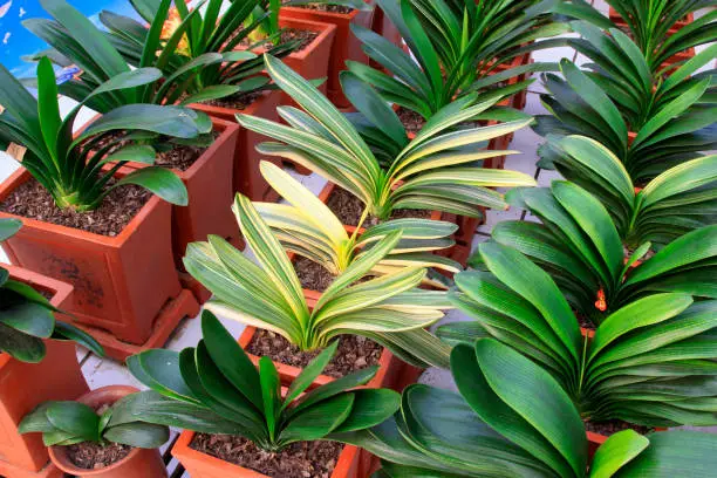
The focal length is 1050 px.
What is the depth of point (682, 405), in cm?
140.8
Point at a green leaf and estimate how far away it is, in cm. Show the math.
Pixel: (158, 184)
Edge pixels: (124, 176), (188, 193)
Apparent span = sqrt((188 - 124)**2 + (193 - 176)**2) = 66 px
Real span ~ 10.6 cm
Distance = focal length * real span / apparent span = 1050 * 10.6 / 66 = 168.6 cm
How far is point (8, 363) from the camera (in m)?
1.528
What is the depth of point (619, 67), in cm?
189.8
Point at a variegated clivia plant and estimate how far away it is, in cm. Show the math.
Pixel: (398, 175)
Edge pixels: (237, 116), (532, 184)
Apparent span = sqrt((532 - 237)**2 + (184 - 116)**2) = 303 px
Real span ~ 49.3 cm
Distance = focal length * real span / apparent span = 1050 * 49.3 / 303 = 170.8 cm
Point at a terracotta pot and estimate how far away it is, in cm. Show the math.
Pixel: (206, 193)
Edge pixels: (183, 270), (226, 121)
Apparent span = sqrt((226 - 183)**2 + (270 - 121)**2) = 155 px
Real span ~ 28.8 cm
Distance = focal length * real span / apparent span = 1050 * 28.8 / 155 = 195.1 cm
